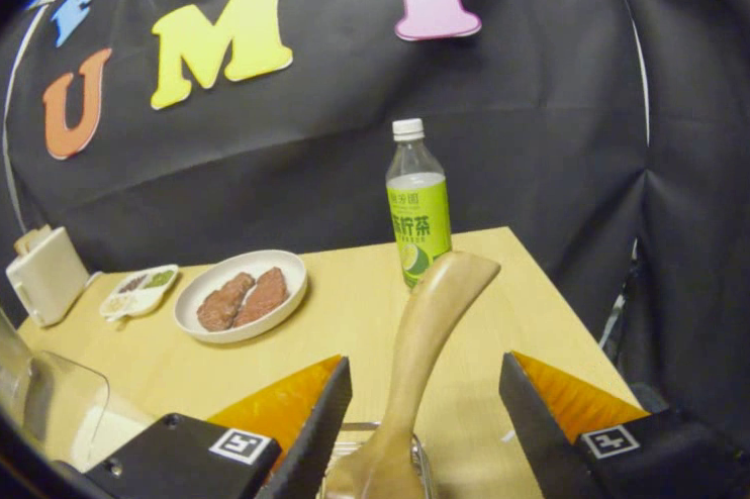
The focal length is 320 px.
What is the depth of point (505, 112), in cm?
56.5
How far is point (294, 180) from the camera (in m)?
0.586
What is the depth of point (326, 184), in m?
0.597
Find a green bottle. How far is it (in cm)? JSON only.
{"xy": [414, 176], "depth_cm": 30.8}
